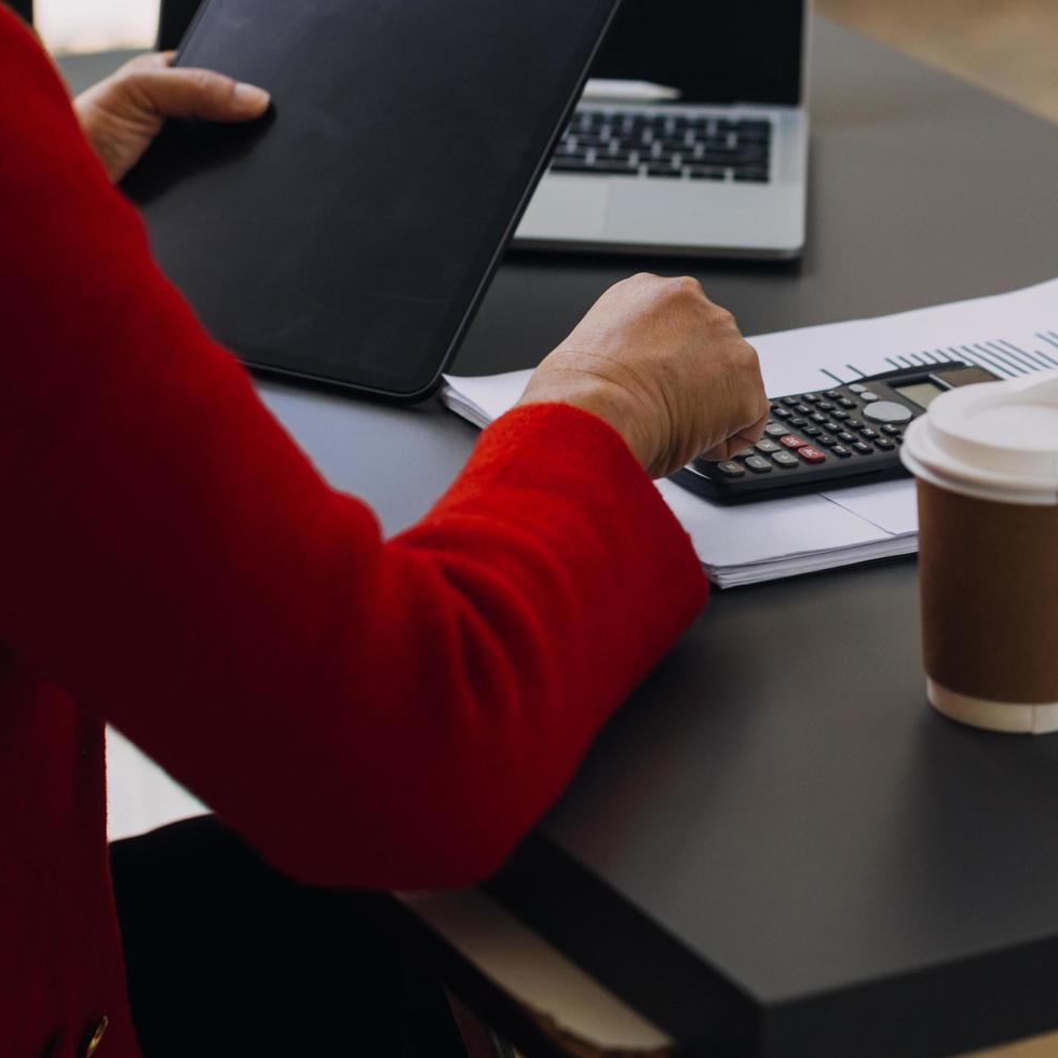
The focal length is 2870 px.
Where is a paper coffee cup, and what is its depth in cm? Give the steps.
Pixel: (1022, 544)
Edge pixels: (1007, 729), (1041, 376)
Apparent span = sqrt((1041 - 1007)^2 + (729 - 376)^2) = 355 px
True span: about 11.3 cm
Depth = focal length * true span / apparent span = 2870 * 11.3 / 355 = 91.4 cm
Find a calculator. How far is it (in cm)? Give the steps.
Pixel: (831, 435)
Edge pixels: (685, 488), (988, 371)
Apparent span = sqrt((988 - 685)^2 + (488 - 371)^2) = 325 px
True span: about 12.4 cm
Depth = focal length * true span / apparent span = 2870 * 12.4 / 325 = 109.5 cm
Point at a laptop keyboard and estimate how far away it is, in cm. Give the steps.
Pixel: (666, 147)
Edge pixels: (557, 143), (771, 150)
Apparent span = sqrt((771 - 557)^2 + (150 - 143)^2) = 214 px
True span: about 11.0 cm
Depth = focal length * true span / apparent span = 2870 * 11.0 / 214 = 147.5 cm
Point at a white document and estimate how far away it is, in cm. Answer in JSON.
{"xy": [1000, 343], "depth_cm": 121.6}
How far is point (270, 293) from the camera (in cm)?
119.9
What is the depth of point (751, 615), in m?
1.01
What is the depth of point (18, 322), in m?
0.81
